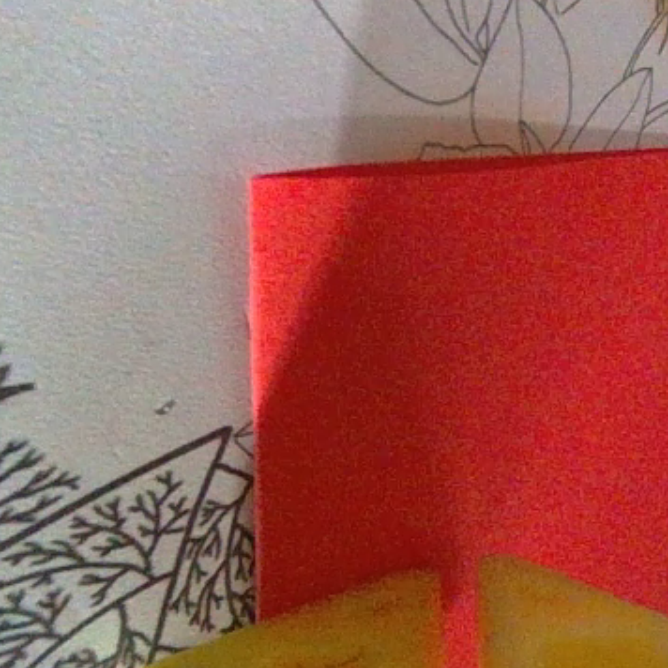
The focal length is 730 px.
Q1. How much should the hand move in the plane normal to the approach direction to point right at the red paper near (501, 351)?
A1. Shift 0.6 centimetres to the right and 3.1 centimetres up.

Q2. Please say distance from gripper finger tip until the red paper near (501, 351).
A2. Around 3.2 centimetres, I'd say.

